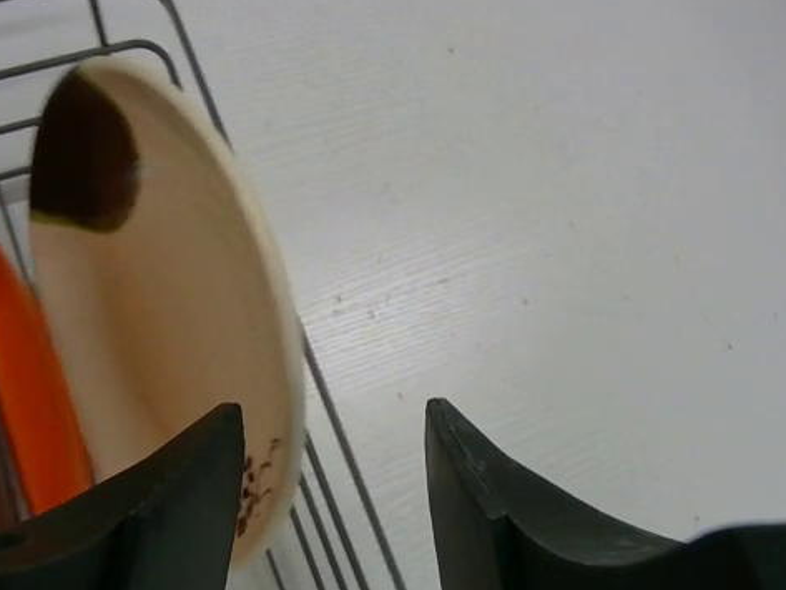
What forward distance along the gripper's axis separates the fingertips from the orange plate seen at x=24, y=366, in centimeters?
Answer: Approx. 3.1 centimeters
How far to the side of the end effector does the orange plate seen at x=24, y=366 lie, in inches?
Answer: Left by 3.5 inches
